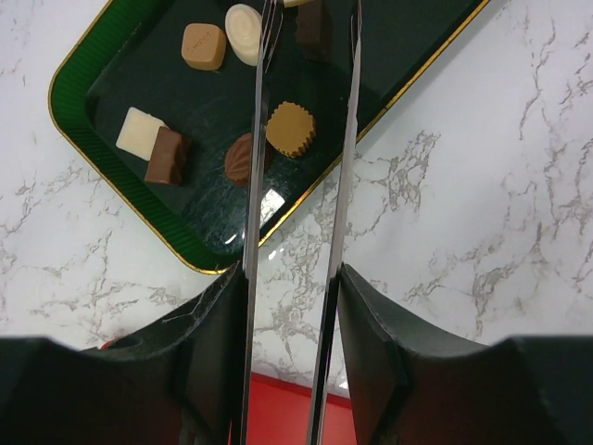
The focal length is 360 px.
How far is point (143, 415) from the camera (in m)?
0.055
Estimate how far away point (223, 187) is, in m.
0.240
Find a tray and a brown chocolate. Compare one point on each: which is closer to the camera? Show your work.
Tray: pixel (126, 64), depth ~ 25.3 cm
Brown chocolate: pixel (171, 146), depth ~ 22.4 cm
Compare the depths: 22.4 < 25.3
Closer: brown chocolate
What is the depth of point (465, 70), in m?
0.214
